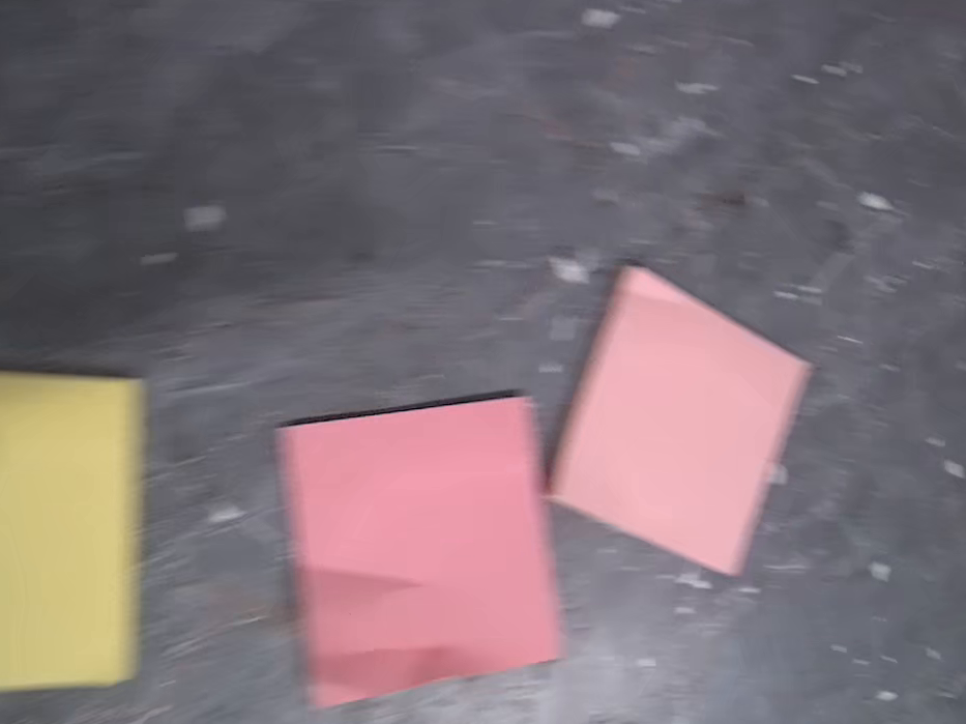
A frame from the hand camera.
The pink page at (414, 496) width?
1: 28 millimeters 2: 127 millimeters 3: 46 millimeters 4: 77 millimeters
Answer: 4
